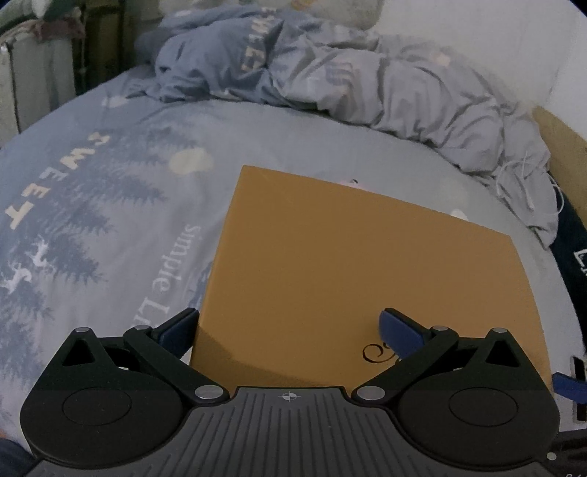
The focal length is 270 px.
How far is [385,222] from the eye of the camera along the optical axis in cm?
18.8

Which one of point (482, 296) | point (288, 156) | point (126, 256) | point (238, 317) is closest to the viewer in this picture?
point (238, 317)

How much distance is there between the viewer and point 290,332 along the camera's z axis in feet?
0.42

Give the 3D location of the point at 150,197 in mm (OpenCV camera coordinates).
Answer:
(-200, -71, 355)

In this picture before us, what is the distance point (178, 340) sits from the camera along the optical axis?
4.20 inches

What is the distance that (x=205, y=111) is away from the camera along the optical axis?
0.56 metres

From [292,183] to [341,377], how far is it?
0.422 feet

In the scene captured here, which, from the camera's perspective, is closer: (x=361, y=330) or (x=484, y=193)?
(x=361, y=330)

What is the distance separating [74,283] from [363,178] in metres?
0.50

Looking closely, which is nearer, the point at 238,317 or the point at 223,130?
the point at 238,317

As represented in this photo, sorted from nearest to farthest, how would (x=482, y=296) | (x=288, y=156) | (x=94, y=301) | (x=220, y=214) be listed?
(x=482, y=296) → (x=94, y=301) → (x=220, y=214) → (x=288, y=156)

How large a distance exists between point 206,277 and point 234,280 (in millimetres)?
167

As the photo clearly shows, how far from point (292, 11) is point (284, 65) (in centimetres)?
47.5

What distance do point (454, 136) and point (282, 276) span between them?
835mm

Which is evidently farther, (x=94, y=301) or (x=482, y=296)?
(x=94, y=301)

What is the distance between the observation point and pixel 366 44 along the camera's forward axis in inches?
32.51

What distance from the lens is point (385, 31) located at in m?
0.85

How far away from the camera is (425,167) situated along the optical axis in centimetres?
62.7

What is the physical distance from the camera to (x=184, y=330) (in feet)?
0.37

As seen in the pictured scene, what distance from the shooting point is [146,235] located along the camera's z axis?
0.31 meters

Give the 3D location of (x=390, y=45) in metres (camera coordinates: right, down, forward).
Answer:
(0.397, -0.801, 0.827)

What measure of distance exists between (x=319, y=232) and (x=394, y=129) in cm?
68.7

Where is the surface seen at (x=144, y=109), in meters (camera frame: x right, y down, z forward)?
(-0.350, -0.331, 0.537)
